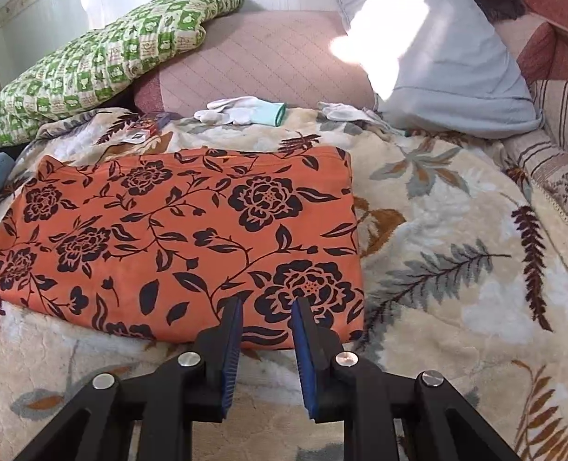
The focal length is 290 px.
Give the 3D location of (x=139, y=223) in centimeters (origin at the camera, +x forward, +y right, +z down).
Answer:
(28.1, -15.5, -0.8)

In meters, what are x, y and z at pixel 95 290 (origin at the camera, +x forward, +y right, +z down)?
(0.219, -0.174, 0.057)

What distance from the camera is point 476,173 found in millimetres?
378

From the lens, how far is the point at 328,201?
303 millimetres

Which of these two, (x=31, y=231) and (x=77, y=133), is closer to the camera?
(x=31, y=231)

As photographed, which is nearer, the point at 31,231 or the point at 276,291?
the point at 276,291

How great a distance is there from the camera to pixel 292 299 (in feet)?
0.724

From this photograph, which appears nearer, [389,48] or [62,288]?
[62,288]

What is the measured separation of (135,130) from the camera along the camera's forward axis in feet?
1.565

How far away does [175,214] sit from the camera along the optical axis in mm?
294

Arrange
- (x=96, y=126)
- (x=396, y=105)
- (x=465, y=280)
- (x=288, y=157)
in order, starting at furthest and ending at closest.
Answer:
1. (x=96, y=126)
2. (x=396, y=105)
3. (x=288, y=157)
4. (x=465, y=280)

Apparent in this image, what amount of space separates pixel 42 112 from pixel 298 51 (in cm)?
57.6

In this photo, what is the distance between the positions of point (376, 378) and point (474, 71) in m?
0.538

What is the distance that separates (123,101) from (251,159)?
42.5 cm

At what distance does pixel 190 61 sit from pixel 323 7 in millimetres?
441

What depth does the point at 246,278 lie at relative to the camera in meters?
0.240

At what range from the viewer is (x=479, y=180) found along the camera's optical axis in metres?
0.372

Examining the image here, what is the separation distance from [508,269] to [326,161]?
0.874ft

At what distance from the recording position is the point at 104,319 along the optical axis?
20.8 centimetres

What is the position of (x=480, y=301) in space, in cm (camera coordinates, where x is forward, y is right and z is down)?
(23.3, 20.1, 7.1)

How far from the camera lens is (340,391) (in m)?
0.068

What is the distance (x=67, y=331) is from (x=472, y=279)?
41.7cm

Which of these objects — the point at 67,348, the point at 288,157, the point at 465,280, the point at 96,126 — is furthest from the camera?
the point at 96,126
